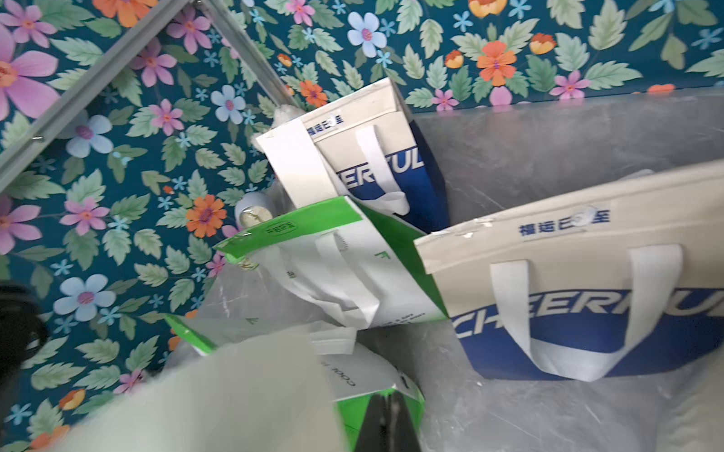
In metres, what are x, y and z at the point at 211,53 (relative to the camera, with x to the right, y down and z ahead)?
(-0.360, -0.387, 0.769)

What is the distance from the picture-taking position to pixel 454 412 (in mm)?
379

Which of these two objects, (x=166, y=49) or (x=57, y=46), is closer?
(x=57, y=46)

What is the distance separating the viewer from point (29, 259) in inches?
23.14

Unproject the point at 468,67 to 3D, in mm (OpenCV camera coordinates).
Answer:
(209, -286, 591)

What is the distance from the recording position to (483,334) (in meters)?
0.266

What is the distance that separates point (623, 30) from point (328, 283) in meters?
0.543

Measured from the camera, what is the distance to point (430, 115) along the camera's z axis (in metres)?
0.703

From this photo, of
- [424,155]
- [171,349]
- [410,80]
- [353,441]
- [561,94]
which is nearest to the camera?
[353,441]

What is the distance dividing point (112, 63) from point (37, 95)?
12.8cm

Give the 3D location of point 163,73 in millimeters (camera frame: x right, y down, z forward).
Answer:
(-431, -311, 704)

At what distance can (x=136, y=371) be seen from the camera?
0.728 m

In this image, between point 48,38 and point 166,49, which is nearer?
point 48,38

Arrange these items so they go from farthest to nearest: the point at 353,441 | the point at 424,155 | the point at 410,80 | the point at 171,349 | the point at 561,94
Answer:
the point at 171,349 → the point at 410,80 → the point at 561,94 → the point at 424,155 → the point at 353,441

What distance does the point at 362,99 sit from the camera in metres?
0.358

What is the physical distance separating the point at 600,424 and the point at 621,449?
0.079ft

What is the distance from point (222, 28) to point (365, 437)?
88.7 centimetres

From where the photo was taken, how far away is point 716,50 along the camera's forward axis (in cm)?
39.8

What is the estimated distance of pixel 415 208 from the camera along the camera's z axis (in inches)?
17.80

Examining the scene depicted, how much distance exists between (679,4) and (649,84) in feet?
0.355

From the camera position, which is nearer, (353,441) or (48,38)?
(353,441)

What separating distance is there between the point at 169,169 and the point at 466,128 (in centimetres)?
67.2

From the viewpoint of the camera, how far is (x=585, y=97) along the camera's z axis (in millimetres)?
522
